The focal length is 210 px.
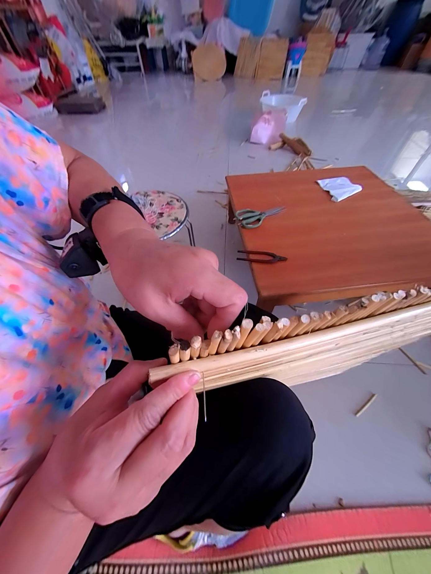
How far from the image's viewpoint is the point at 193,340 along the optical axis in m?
0.140

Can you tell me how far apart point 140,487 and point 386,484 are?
68.8 cm

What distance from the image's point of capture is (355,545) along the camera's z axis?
17.00 inches

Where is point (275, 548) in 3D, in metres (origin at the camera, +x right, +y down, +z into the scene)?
(0.123, 0.536, 0.423)

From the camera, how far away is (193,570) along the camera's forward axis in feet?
1.297

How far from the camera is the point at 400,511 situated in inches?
18.40

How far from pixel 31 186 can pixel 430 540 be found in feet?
3.061

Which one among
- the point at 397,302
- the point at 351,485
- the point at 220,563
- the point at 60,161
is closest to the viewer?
the point at 397,302

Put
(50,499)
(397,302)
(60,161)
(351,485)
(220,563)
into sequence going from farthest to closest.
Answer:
(351,485) > (220,563) > (60,161) > (397,302) > (50,499)

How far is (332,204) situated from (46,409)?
3.254 feet

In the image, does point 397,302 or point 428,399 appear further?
point 428,399

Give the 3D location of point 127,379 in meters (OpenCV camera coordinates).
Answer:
(-0.068, 0.072, 0.160)

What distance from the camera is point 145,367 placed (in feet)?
0.543

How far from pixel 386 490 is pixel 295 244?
667 millimetres

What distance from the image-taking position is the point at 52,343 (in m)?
0.209

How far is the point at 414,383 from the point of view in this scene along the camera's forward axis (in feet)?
2.065

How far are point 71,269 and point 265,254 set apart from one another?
1.789 ft

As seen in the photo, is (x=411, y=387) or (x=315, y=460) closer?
(x=315, y=460)

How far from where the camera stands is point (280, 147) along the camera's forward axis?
5.803 feet

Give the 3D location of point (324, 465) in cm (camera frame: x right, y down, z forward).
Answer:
(27.9, 46.0, 53.2)

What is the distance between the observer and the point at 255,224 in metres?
0.743

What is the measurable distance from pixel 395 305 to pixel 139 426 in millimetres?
229

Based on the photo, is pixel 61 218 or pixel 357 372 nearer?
pixel 61 218
